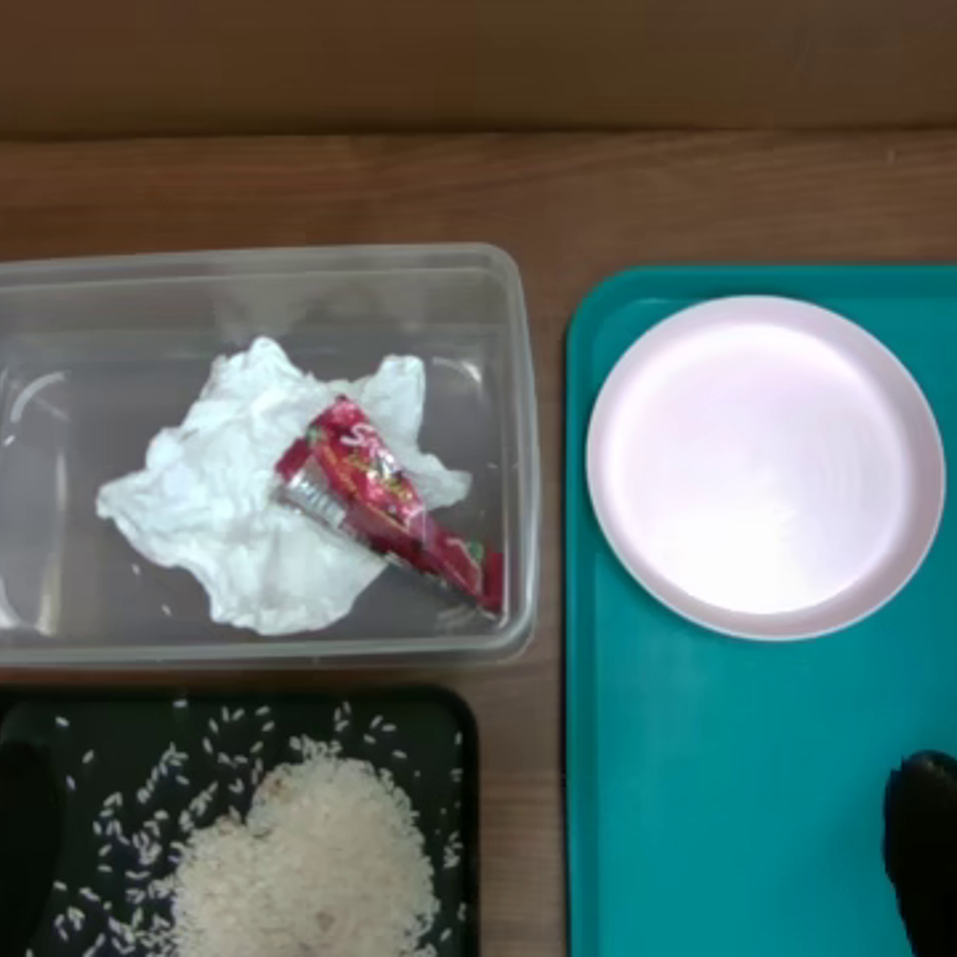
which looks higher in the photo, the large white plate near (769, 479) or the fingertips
the large white plate near (769, 479)
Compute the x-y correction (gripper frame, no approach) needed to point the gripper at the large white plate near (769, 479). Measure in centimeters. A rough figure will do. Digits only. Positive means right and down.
[16, 14]
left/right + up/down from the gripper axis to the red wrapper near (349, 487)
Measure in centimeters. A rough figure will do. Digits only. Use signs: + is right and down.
[-6, 12]
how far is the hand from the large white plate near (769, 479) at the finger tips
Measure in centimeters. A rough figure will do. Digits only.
41
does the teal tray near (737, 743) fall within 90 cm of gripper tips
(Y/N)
Y
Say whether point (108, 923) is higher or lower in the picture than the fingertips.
lower
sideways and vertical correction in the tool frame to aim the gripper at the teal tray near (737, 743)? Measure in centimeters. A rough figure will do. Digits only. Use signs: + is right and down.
[13, 24]
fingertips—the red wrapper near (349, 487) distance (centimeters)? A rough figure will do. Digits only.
34
